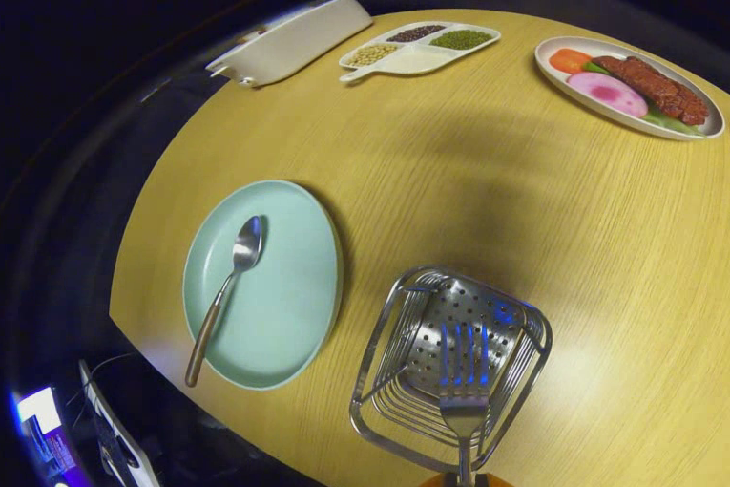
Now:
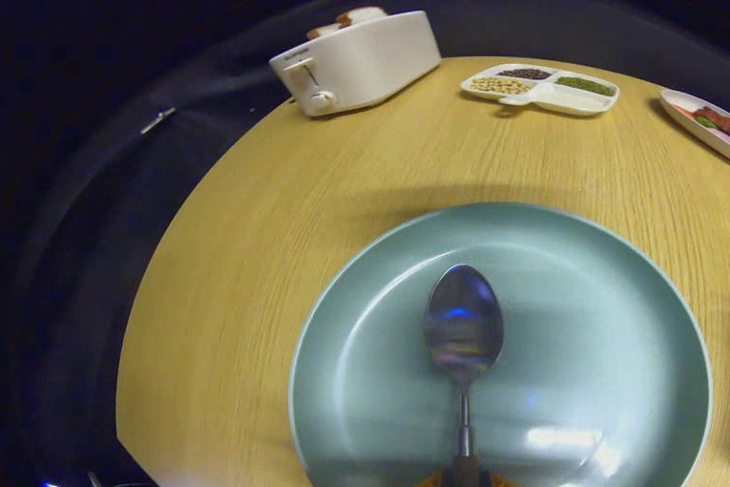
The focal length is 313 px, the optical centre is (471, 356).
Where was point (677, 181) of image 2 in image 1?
[452, 131]
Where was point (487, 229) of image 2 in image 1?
[266, 199]
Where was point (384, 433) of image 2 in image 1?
[219, 305]
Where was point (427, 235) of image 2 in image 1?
[240, 205]
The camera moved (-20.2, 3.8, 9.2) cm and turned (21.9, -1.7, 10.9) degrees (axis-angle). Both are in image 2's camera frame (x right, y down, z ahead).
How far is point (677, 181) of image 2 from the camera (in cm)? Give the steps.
Match in image 1: (452, 131)
Lens distortion: too large to triangulate
Estimated depth ≈ 16.6 cm
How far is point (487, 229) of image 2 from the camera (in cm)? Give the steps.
Match in image 1: (266, 199)
Lens distortion: too large to triangulate
Estimated depth ≈ 15.1 cm
